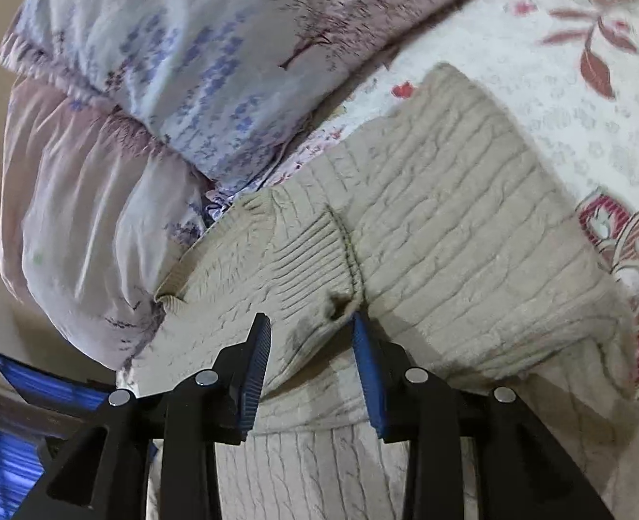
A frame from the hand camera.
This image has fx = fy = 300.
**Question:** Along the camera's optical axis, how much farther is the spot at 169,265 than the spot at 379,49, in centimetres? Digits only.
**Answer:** 9.6

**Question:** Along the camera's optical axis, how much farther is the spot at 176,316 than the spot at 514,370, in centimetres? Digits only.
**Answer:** 24.6

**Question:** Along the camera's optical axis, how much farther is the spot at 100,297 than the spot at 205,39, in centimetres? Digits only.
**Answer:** 14.7

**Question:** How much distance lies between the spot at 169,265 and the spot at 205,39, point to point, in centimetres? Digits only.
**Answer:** 23.4

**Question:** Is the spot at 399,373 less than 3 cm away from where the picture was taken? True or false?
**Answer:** false

